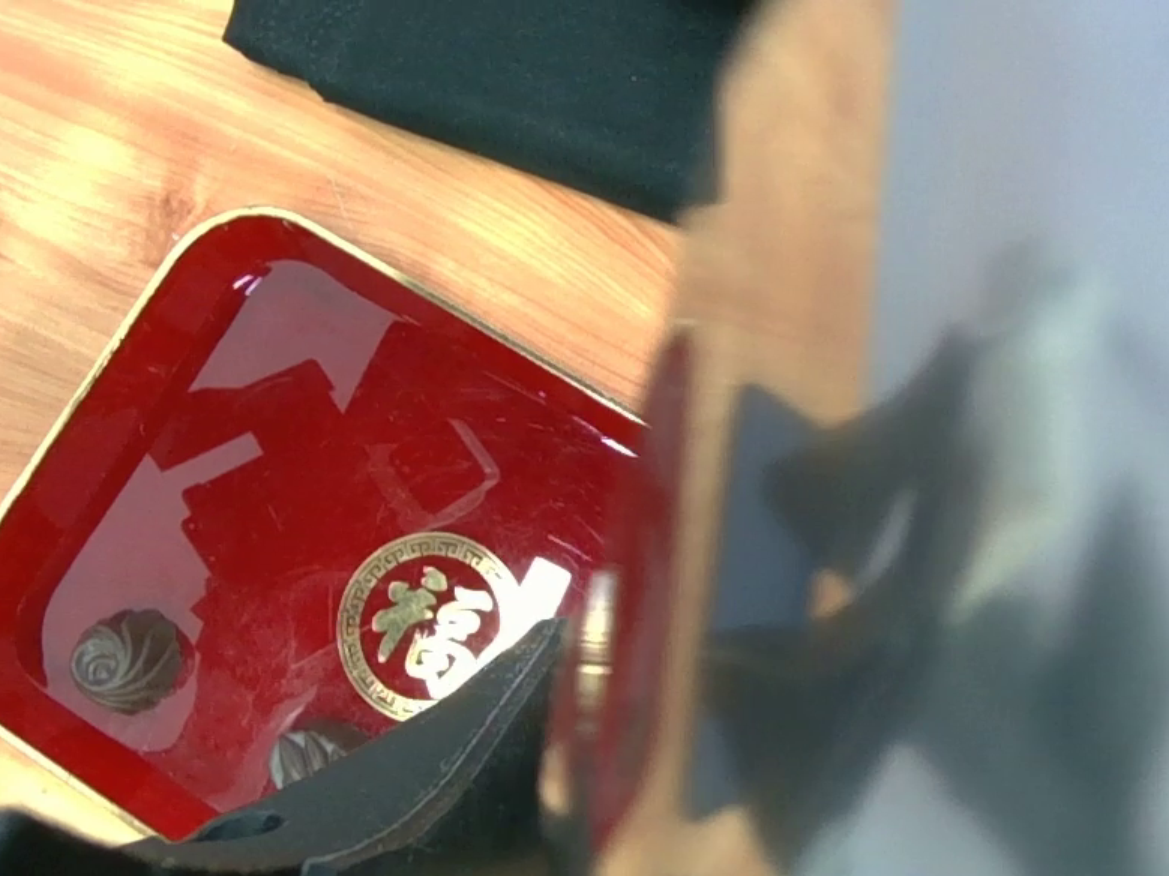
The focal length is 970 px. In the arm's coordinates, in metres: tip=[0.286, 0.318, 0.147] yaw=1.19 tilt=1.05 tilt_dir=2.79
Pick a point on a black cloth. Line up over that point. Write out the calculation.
Black cloth: at (563, 87)
Spot straight below the gripper: (724, 671)
Offset right in the image: about -0.047 m
Offset up in the image: about 0.173 m
Image right, in the arm's axes = (cos(yaw), sin(yaw)) = (cos(1.19), sin(1.19)) = (0.372, 0.928)
Image up, in the arm's axes = (-sin(yaw), cos(yaw)) = (-0.928, 0.372)
Move = offset right * image right + offset up * image up = -0.047 * (0.372, 0.928) + 0.173 * (-0.928, 0.372) = (-0.178, 0.021) m
New position = tip + move = (0.286, 0.318) + (-0.178, 0.021) = (0.108, 0.339) m
Distance to move = sqrt((-0.178)^2 + 0.021^2) = 0.179 m
Lined up before the move (within 0.02 m)? 0.179 >= 0.02, so no
